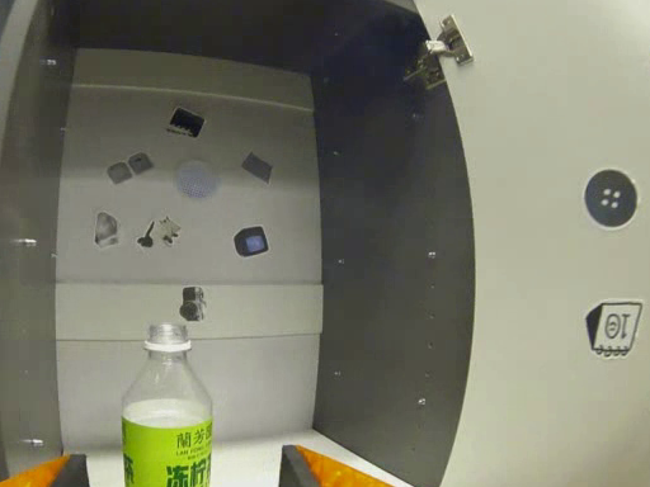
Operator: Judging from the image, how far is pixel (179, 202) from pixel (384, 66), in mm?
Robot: roughly 322 millimetres
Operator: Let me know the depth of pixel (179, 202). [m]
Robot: roughly 0.485 metres
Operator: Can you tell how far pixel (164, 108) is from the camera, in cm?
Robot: roughly 49.4 centimetres
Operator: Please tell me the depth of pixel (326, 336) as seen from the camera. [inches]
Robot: roughly 21.0 inches
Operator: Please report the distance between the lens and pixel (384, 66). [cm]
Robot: roughly 44.5 centimetres
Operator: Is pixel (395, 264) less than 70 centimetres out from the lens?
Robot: yes
